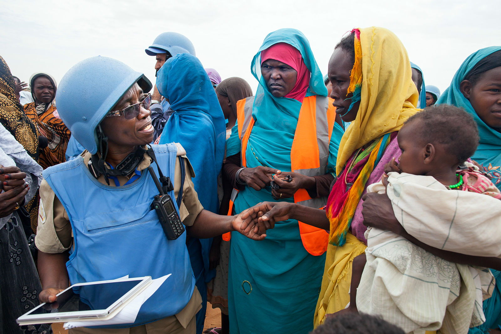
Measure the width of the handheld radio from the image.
roughly 2.2 inches
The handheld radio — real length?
roughly 9.1 inches
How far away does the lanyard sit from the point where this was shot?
roughly 40.9 inches
